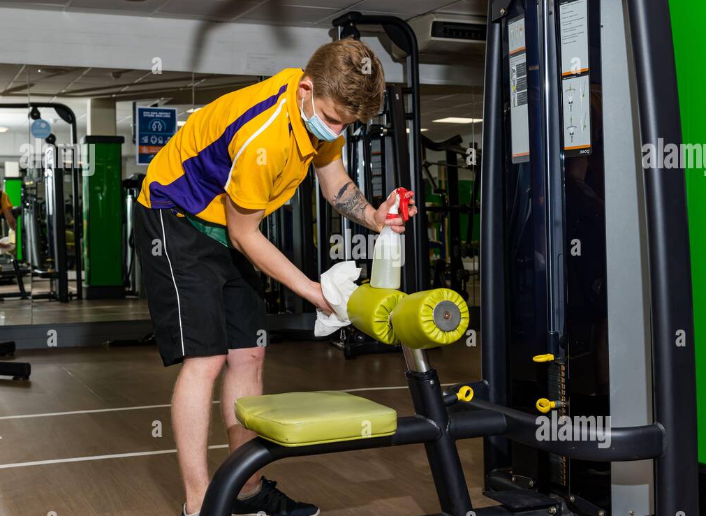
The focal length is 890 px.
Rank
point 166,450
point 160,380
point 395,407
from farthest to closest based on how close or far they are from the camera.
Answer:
point 160,380 > point 395,407 > point 166,450

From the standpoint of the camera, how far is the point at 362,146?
6.35 m

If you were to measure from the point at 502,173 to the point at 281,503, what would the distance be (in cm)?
114

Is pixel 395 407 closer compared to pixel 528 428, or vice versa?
pixel 528 428

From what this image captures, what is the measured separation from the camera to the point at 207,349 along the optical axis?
2.28 metres

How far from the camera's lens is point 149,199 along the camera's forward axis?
7.70 ft

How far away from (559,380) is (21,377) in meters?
3.68

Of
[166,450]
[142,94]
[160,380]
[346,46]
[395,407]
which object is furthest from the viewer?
[142,94]

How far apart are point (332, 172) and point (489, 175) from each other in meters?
0.46

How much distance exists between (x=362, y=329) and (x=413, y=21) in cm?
533

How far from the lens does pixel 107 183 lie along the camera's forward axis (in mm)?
7467

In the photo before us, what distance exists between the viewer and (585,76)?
2265 mm

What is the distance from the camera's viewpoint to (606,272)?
89.4 inches

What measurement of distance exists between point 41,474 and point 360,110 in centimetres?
187

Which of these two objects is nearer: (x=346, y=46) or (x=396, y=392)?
(x=346, y=46)

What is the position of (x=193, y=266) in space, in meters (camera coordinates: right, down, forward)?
(-0.41, 0.02, 2.30)

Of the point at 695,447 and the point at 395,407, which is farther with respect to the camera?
the point at 395,407

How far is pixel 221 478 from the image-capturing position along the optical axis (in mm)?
1822

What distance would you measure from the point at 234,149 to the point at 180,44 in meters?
5.00

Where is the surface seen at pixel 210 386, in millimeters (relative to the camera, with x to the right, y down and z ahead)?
(-372, 336, 2315)

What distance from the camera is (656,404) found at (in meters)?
2.06

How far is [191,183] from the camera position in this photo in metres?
2.29

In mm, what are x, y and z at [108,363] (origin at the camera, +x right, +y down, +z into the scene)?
(-1587, 686, 5772)
